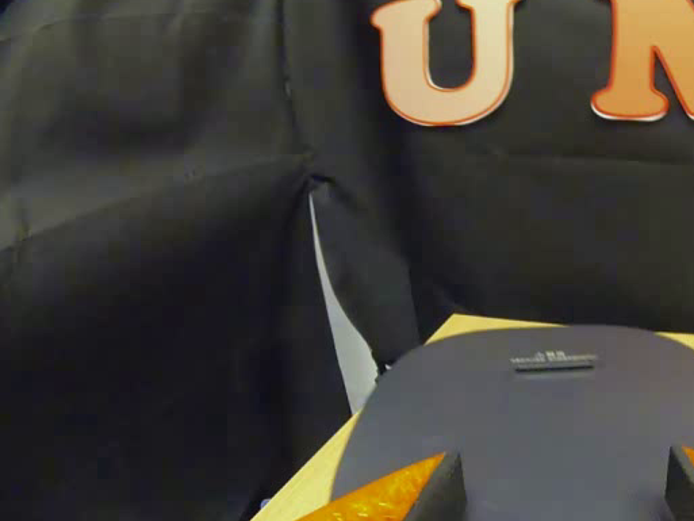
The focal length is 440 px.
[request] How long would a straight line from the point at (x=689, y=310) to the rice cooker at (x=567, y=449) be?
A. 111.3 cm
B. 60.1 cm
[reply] B
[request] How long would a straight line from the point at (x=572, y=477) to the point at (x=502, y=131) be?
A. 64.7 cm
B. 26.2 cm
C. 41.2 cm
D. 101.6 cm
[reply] A
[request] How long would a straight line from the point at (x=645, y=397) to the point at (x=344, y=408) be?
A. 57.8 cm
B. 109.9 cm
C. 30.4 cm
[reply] B
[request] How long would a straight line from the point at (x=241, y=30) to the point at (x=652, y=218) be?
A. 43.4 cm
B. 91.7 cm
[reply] B
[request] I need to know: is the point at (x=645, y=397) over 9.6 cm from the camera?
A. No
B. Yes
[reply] B
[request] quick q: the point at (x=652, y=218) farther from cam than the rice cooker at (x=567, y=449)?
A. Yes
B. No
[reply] A
